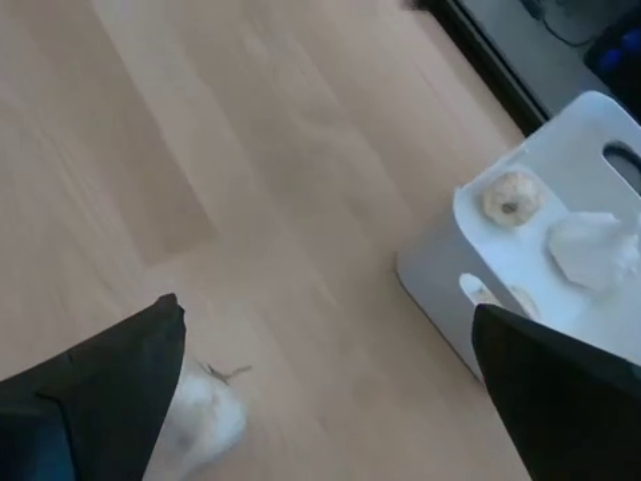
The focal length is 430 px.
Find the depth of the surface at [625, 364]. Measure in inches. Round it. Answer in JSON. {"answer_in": 3}
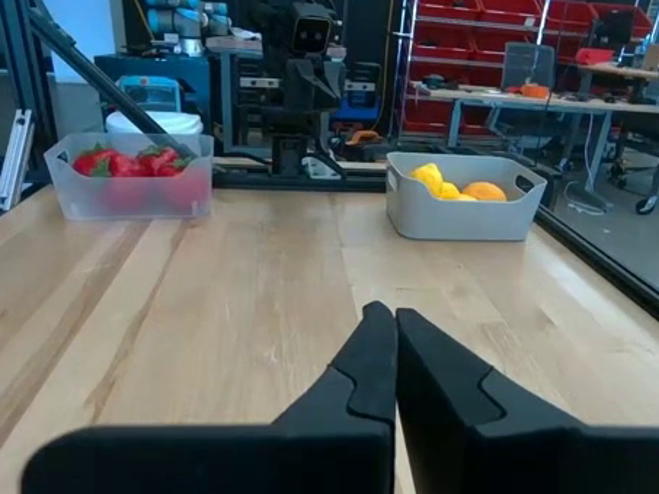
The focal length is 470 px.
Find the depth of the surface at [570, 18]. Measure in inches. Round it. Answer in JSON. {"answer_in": 135}
